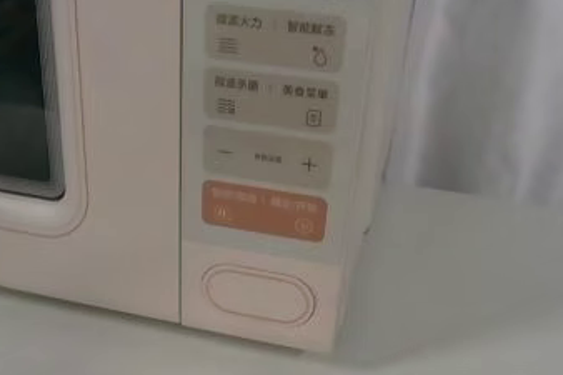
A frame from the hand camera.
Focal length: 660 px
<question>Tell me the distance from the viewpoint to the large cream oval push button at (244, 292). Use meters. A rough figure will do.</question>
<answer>approximately 0.33 meters</answer>
